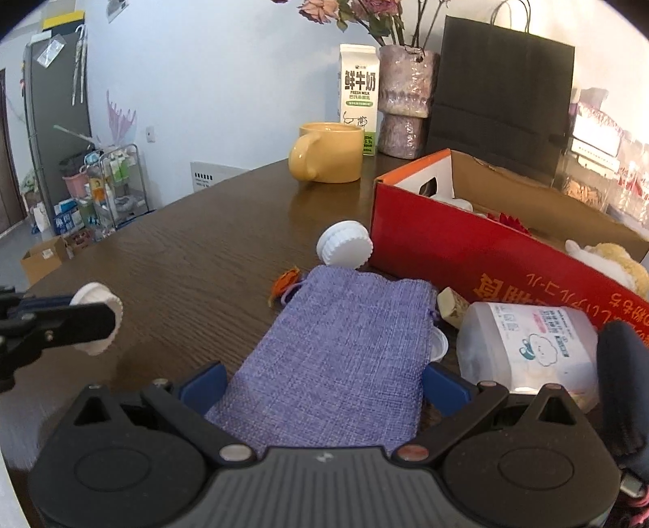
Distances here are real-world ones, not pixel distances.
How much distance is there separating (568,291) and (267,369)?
190 millimetres

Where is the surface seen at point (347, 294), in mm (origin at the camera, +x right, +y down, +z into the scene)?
(14, 0, 194)

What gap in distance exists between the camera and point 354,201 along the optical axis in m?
0.357

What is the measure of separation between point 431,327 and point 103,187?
73.27 inches

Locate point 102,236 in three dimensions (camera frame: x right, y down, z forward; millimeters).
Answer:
(-1489, -381, 1577)

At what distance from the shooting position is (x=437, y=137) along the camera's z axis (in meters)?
0.493

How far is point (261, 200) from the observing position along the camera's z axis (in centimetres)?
35.4

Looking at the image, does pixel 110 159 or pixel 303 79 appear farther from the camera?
pixel 110 159

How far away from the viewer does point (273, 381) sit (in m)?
0.149

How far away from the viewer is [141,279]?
22.3cm

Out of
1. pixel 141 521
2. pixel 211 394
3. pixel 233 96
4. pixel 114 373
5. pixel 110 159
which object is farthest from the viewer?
pixel 110 159

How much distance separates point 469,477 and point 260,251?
9.53 inches

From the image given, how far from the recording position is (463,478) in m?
0.044

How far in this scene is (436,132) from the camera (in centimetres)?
48.9

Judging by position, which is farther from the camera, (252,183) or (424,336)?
(252,183)

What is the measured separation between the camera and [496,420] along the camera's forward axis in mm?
74

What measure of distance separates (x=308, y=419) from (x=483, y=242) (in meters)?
0.146

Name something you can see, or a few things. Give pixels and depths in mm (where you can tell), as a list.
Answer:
- small orange scrap (288, 280): 209 mm
- purple cloth pouch (344, 349): 162 mm
- clear plastic tub (527, 345)
- yellow mug (328, 152): 372 mm
- red cardboard box (466, 252): 181 mm
- dark blue case (620, 386)
